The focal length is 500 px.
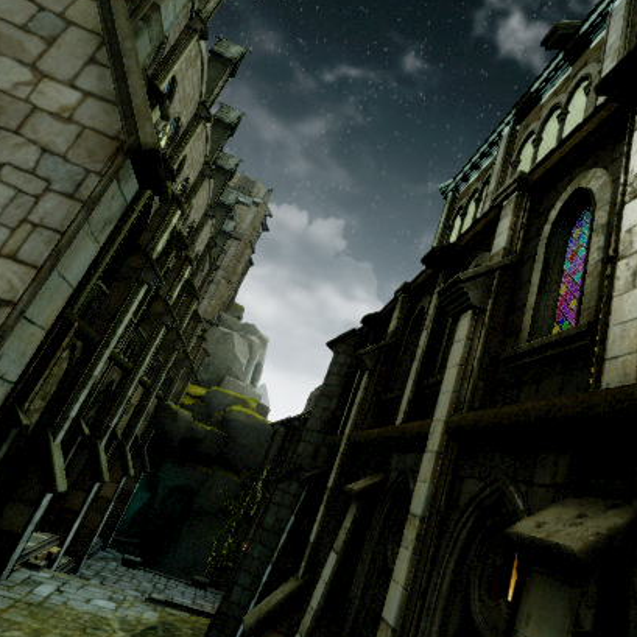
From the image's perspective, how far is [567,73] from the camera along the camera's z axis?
32.7 feet

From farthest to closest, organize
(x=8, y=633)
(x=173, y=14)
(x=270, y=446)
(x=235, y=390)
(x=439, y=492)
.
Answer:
(x=235, y=390) > (x=270, y=446) > (x=8, y=633) > (x=173, y=14) > (x=439, y=492)

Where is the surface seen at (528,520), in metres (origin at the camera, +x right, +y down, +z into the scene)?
(1.43, 1.35, 3.34)

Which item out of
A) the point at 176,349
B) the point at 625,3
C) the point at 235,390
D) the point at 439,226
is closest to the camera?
the point at 625,3

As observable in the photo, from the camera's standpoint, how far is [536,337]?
5183 millimetres

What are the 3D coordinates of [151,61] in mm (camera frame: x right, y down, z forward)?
(-6333, -10077, 19537)

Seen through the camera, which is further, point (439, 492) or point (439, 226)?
point (439, 226)

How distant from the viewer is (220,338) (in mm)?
49798

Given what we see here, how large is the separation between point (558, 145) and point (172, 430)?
32421 millimetres

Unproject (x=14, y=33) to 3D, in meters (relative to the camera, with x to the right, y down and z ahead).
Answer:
(-3.54, -3.42, 6.17)

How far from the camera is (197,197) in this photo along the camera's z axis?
3409 cm

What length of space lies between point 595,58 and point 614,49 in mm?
1121

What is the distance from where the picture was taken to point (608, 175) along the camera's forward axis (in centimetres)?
475

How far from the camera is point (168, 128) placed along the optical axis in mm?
24633

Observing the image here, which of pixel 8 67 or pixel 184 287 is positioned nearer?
pixel 8 67

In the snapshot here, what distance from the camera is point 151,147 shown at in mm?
5863

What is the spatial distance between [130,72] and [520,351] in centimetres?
555

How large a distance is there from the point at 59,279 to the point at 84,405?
1499 cm

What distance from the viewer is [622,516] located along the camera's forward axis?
2.78 m

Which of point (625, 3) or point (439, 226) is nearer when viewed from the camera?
point (625, 3)

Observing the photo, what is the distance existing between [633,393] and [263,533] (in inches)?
523

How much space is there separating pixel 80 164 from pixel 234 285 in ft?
157

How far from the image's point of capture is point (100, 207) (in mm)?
5961
